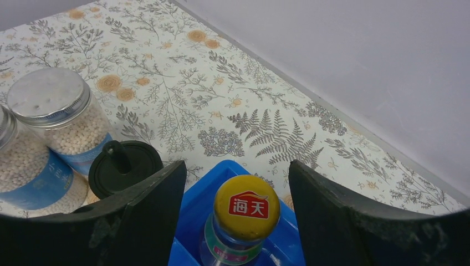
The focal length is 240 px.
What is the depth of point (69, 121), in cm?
19.9
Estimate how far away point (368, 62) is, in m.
0.35
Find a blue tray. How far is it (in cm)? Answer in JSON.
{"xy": [281, 254], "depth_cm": 27.8}
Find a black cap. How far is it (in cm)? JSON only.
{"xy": [128, 162], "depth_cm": 20.0}
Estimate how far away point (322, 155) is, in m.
0.37
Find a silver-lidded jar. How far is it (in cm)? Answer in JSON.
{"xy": [51, 100], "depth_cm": 19.2}
